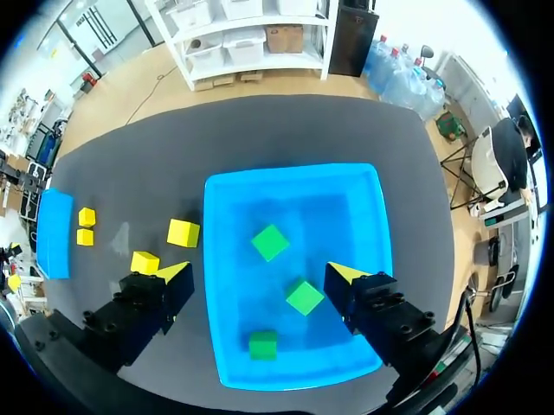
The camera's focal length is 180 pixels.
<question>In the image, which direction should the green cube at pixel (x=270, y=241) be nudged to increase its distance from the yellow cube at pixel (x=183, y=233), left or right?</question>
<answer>right</answer>
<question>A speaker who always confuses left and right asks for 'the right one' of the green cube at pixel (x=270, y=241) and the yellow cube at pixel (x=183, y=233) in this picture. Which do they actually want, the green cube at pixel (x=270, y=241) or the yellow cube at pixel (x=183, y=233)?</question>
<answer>the yellow cube</answer>
